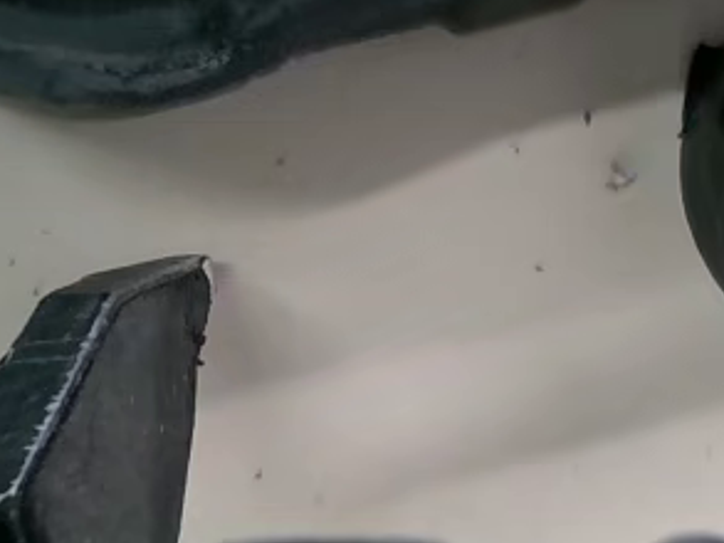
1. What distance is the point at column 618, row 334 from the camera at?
0.12 metres, roughly.
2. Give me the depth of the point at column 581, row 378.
0.12 metres or so.
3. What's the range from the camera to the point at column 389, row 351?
Close to 0.11 metres.
